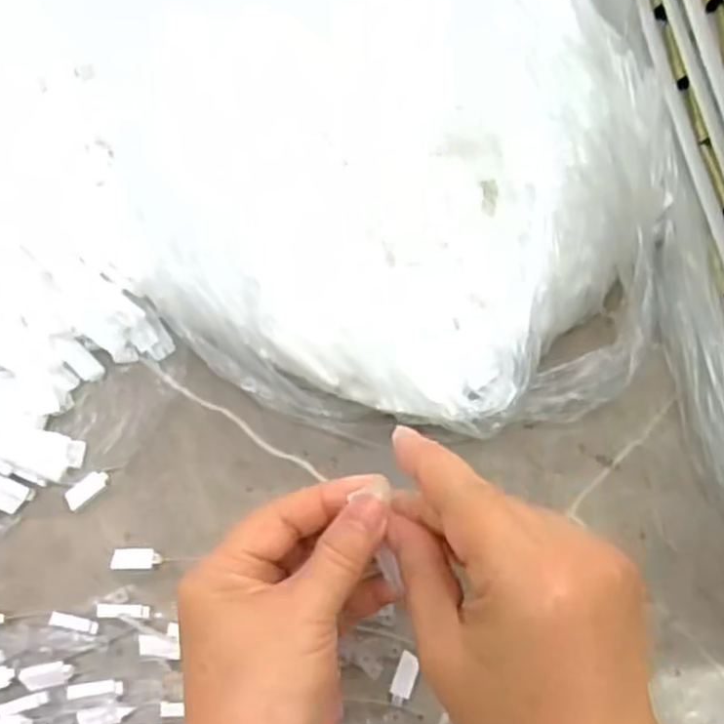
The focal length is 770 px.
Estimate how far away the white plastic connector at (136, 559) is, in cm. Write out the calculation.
Edges: (110, 560), (162, 560)
Real size ≈ 2.7 cm
Size in pixels = 162 − 110 = 52 px
Distance = focal length × real size / size in pixels = 770 × 2.7 / 52 = 40.0 cm
